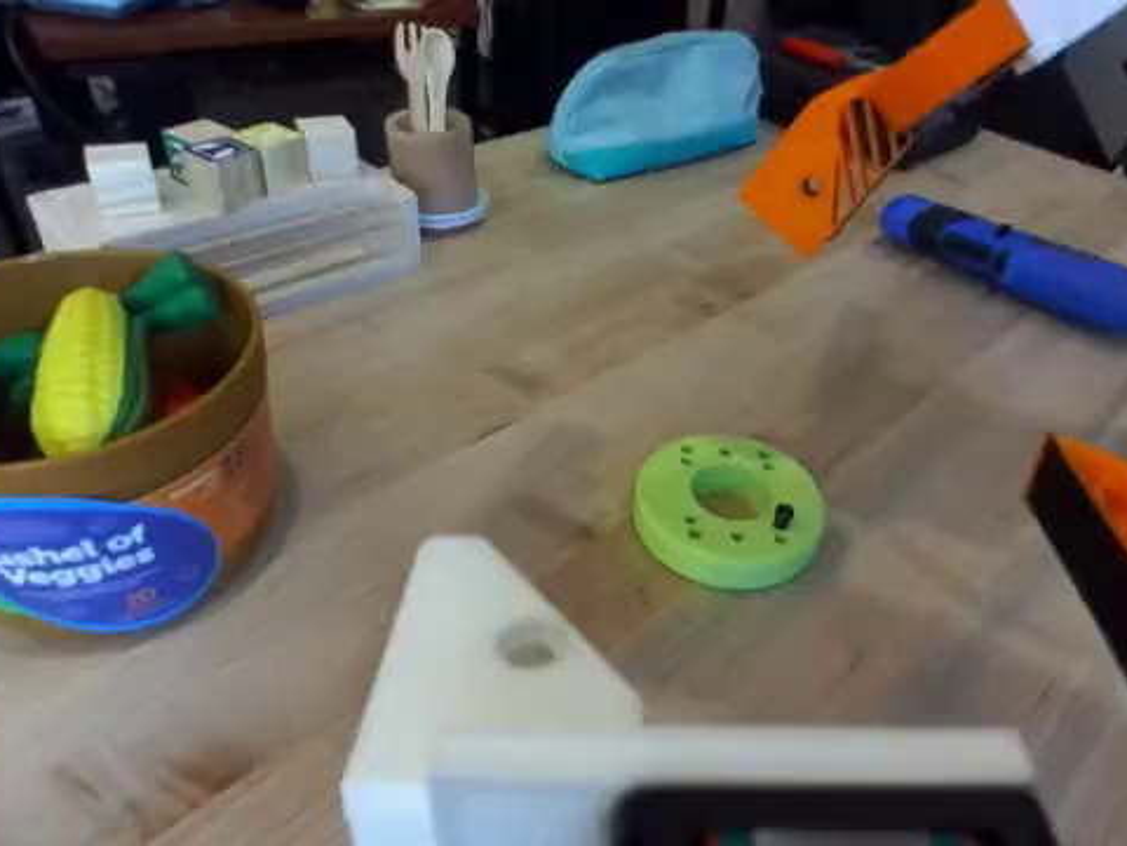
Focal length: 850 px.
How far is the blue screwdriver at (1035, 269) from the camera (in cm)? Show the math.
Physical size: about 4.4 cm
Edges: (1025, 302), (1045, 240)
Apparent size = sqrt((1045 - 1025)^2 + (302 - 240)^2) = 65 px
Depth = focal length * physical size / apparent size = 850 * 4.4 / 65 = 57.5 cm
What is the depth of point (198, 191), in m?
0.489
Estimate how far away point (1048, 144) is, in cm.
175.2
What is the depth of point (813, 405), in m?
0.491
